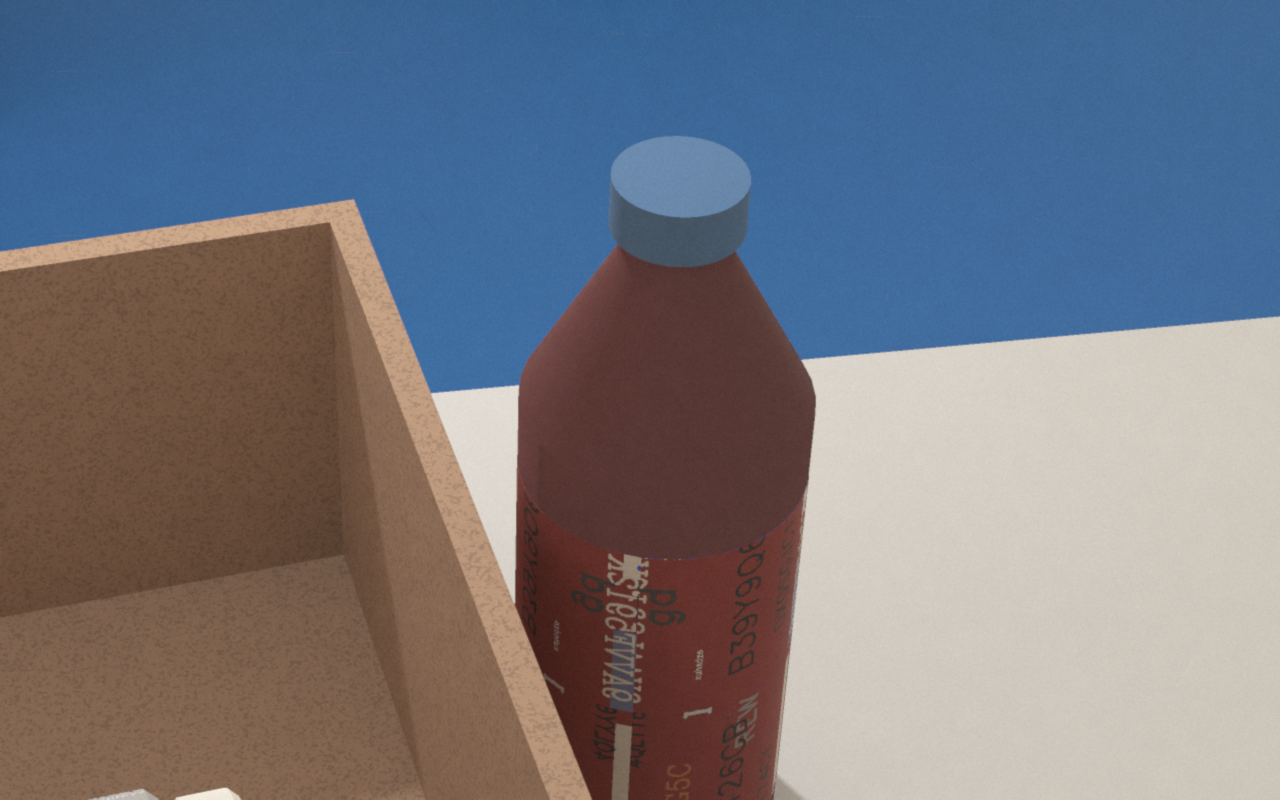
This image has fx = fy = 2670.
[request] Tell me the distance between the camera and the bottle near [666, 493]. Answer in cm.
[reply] Looks like 58.1 cm.
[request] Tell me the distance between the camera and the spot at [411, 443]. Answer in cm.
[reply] Looks like 62.3 cm.
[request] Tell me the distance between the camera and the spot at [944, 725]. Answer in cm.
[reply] Looks like 72.2 cm.
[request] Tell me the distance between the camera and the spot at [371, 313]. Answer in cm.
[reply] Looks like 65.6 cm.
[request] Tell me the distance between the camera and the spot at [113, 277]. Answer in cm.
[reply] Looks like 67.4 cm.
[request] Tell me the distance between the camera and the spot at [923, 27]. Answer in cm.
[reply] Looks like 219.4 cm.
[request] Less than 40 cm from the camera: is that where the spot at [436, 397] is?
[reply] no
